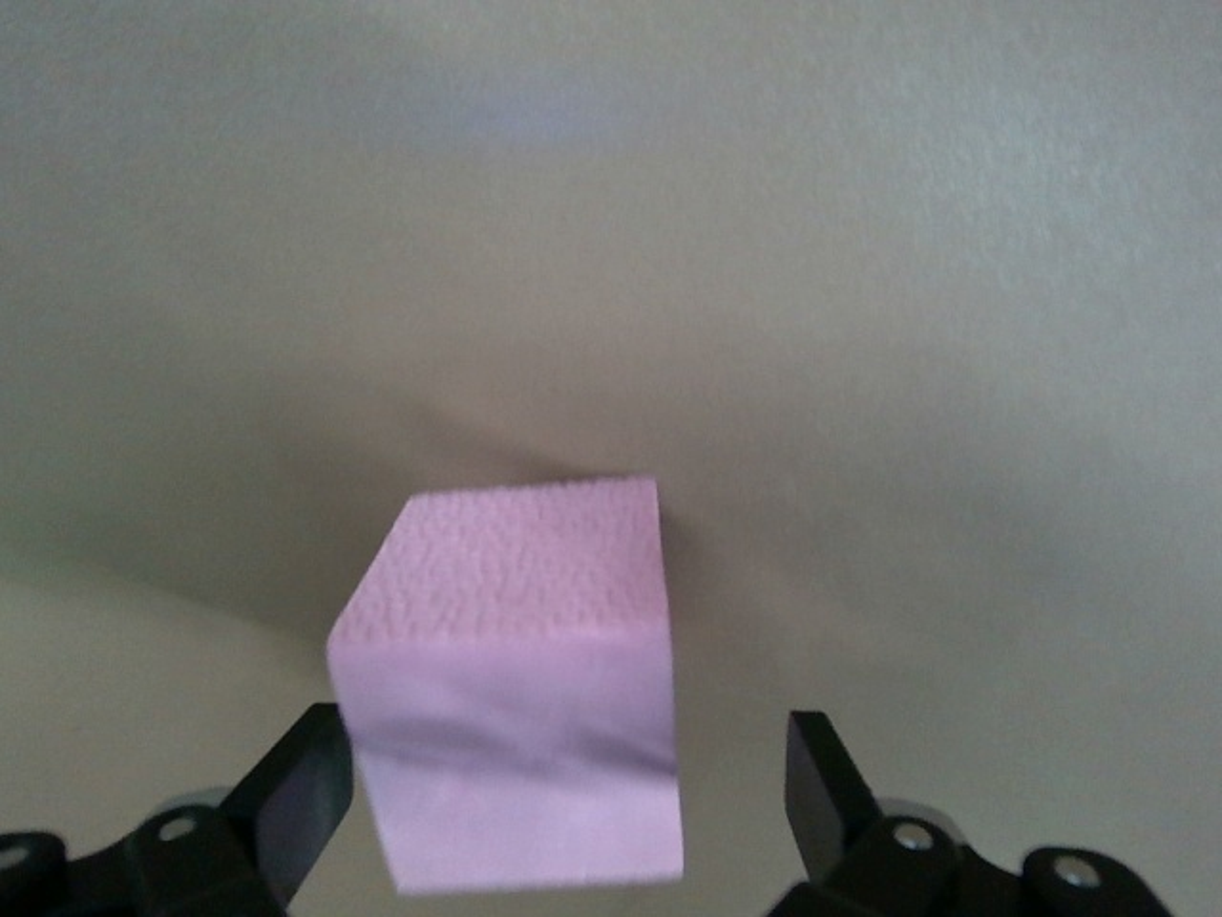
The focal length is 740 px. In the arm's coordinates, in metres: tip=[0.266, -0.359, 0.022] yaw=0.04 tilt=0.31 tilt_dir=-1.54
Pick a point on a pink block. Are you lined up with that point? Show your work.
Pink block: pixel (516, 669)
Spot straight below the gripper: (570, 746)
Offset right in the picture ~ -0.006 m
Offset up in the picture ~ 0.039 m
Picture right, in the arm's axes = (cos(yaw), sin(yaw)) = (cos(0.04), sin(0.04)) = (0.999, 0.040)
Picture up, in the arm's axes = (-sin(yaw), cos(yaw)) = (-0.040, 0.999)
Move = offset right * picture right + offset up * picture up = -0.006 * (0.999, 0.040) + 0.039 * (-0.040, 0.999) = (-0.008, 0.039) m
Goal = tip + move = (0.266, -0.359) + (-0.008, 0.039) = (0.258, -0.320) m
Distance to move = sqrt((-0.008)**2 + 0.039**2) = 0.040 m
Lined up (within 0.02 m)? 0.040 >= 0.02, so no
